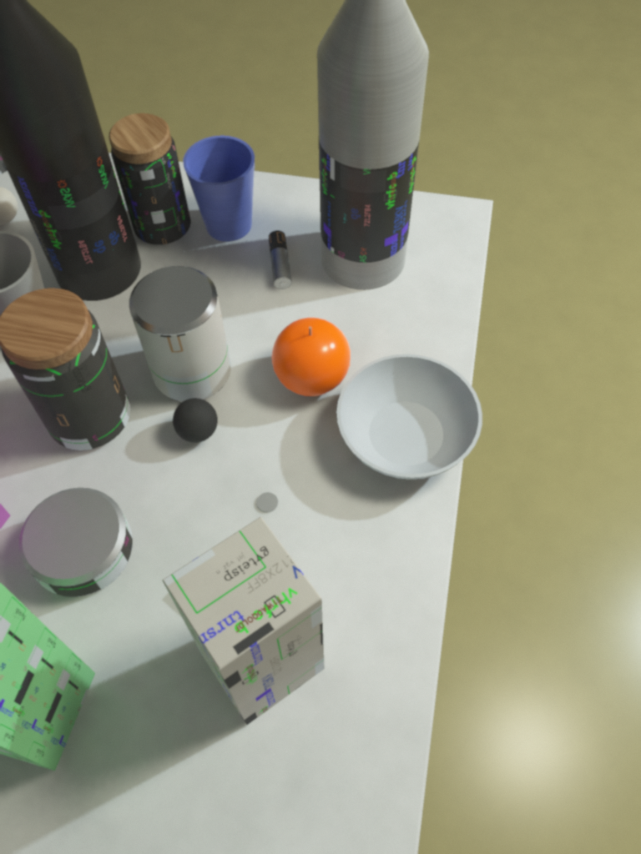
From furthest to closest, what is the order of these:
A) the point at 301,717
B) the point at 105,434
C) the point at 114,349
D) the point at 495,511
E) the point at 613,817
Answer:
1. the point at 495,511
2. the point at 613,817
3. the point at 114,349
4. the point at 105,434
5. the point at 301,717

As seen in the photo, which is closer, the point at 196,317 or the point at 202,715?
the point at 202,715

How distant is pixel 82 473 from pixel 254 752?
0.927ft

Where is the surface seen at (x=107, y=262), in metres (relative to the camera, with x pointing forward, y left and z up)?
(0.765, 0.205, 0.158)

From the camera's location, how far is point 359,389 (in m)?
0.714

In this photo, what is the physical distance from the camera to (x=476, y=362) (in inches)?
58.72

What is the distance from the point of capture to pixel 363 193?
695mm

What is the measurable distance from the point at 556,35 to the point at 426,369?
5.444 feet

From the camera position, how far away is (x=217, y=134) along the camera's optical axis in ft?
5.994

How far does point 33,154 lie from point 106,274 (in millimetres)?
152

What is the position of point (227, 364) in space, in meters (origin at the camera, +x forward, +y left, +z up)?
(0.732, 0.086, 0.058)

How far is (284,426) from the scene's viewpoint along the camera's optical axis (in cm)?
72.4

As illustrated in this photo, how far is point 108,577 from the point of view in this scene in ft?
2.083

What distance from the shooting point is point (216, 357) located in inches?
27.61

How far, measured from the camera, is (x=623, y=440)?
1401 mm

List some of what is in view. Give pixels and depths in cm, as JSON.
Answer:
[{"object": "bowl", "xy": [409, 416], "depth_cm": 72.2}, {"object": "jar", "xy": [150, 178], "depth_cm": 75.6}]

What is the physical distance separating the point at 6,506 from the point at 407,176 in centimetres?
45.2
